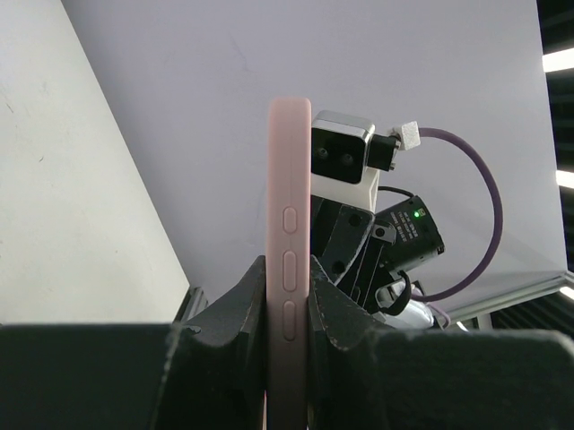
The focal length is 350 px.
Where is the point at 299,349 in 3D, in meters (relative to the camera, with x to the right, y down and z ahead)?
(0.003, 0.037, 0.101)

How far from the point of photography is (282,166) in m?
0.102

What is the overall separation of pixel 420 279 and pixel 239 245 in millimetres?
459

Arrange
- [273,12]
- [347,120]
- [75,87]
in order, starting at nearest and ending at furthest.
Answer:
[347,120]
[75,87]
[273,12]

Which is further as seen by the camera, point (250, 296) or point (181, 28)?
point (181, 28)

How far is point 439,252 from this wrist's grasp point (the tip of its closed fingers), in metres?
0.202

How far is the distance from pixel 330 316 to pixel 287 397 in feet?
0.118

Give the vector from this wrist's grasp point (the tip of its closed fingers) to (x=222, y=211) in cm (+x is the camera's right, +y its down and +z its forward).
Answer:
(-15.7, -3.8, 68.5)

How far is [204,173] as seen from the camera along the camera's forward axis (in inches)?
31.81

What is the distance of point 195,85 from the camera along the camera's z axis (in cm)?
75.5

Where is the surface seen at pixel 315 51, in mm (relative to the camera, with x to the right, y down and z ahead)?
(53, -356, 736)

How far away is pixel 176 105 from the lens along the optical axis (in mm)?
765

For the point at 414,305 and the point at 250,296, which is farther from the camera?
the point at 414,305

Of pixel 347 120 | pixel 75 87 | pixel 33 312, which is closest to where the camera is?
pixel 347 120

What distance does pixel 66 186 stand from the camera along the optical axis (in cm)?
46.1

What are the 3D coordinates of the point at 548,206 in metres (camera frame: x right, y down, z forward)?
(0.619, -0.034, 0.832)

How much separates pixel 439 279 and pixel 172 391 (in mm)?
937

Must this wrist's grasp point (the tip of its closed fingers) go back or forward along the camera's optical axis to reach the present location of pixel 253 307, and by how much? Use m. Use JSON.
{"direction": "back", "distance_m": 0.060}

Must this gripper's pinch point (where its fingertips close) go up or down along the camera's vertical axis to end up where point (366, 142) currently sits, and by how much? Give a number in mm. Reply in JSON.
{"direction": "up", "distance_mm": 70}

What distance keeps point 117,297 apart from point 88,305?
6.5cm

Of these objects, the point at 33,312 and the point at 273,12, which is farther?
the point at 273,12

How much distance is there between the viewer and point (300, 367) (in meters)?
0.101

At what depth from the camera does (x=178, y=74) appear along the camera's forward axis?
2.457 feet

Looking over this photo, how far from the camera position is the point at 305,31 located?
0.726 metres

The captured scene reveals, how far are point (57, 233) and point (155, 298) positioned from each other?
0.222 m

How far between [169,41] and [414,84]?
52.9 cm

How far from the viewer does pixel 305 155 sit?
0.336ft
